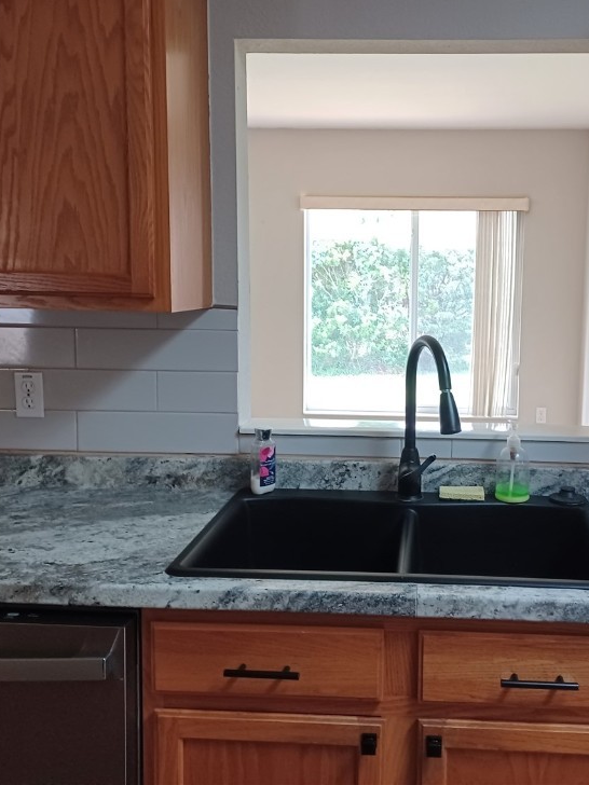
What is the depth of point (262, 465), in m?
1.887
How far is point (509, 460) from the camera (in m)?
1.849
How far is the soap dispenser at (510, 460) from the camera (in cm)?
188.9
